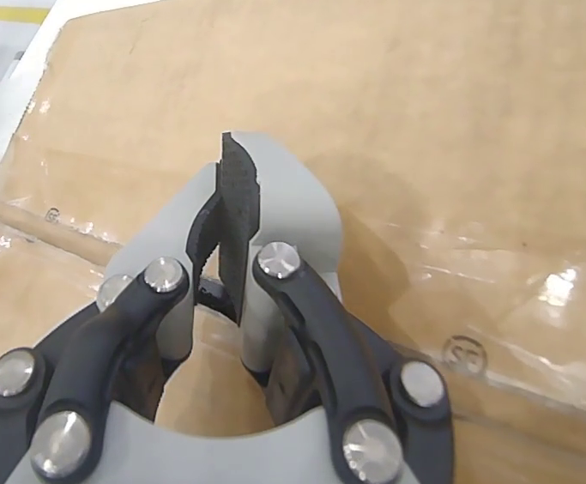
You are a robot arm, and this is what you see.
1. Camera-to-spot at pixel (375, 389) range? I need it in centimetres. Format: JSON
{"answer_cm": 7.2}
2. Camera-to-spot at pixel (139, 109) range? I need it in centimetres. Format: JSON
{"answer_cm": 16.4}
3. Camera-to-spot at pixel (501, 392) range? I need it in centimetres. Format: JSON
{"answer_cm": 10.0}
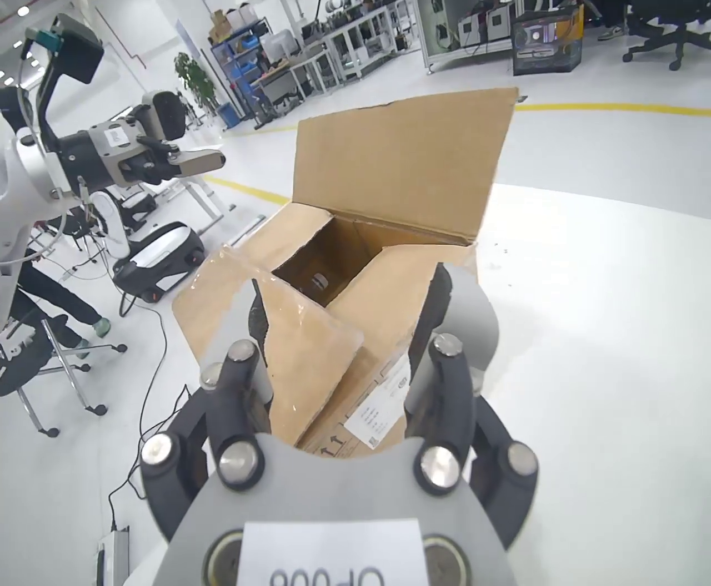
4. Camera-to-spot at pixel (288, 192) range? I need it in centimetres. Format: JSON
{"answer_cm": 237.4}
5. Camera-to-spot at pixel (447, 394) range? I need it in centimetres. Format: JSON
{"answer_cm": 7.1}
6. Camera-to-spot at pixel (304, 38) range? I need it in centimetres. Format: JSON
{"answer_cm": 409.8}
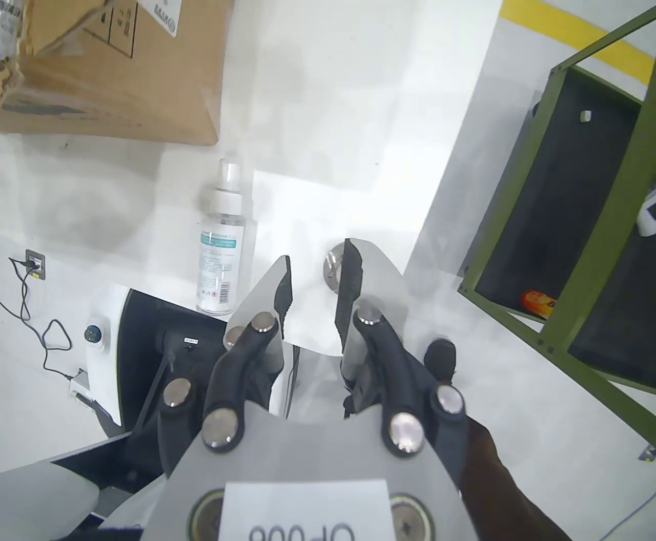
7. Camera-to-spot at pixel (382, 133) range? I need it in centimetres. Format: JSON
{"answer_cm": 21.6}
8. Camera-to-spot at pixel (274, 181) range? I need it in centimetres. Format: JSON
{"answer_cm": 23.5}
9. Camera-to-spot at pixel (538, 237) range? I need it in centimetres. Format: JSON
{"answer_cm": 66.6}
